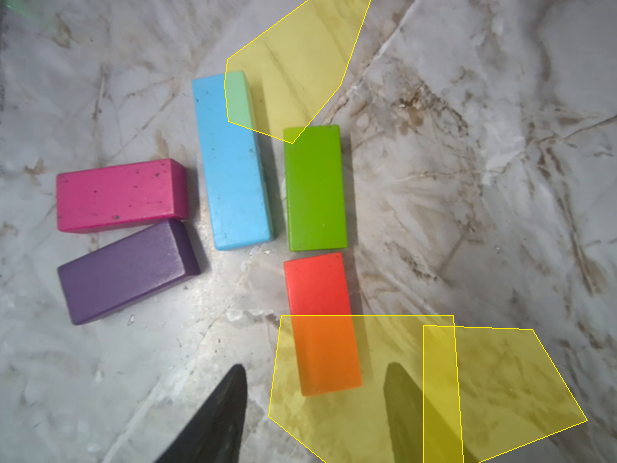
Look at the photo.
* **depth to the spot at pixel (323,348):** 5 inches
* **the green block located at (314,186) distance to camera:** 5 inches
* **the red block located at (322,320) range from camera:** 5 inches
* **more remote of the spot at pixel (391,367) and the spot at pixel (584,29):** The spot at pixel (584,29)
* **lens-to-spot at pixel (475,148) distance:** 6 inches
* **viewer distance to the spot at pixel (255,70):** 6 inches
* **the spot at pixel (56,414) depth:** 6 inches
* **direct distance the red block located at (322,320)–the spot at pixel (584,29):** 9 inches
